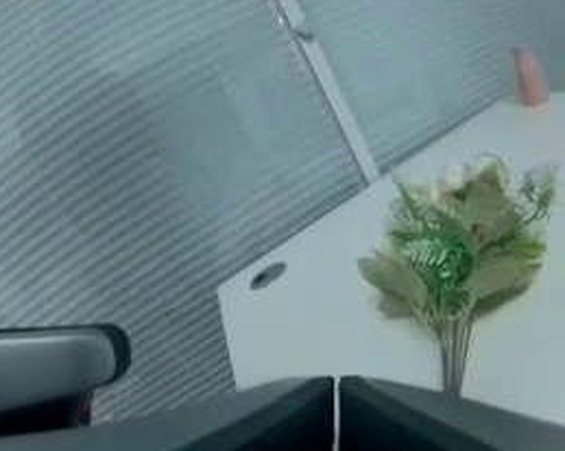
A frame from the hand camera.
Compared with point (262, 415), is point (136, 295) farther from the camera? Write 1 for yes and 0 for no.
1
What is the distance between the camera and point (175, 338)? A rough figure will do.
26 inches
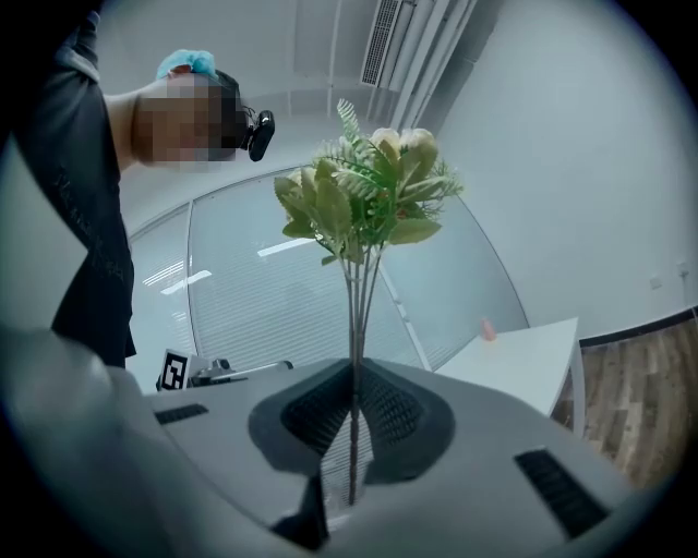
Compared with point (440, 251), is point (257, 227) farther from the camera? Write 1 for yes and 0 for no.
0
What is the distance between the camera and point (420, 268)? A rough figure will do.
39 inches
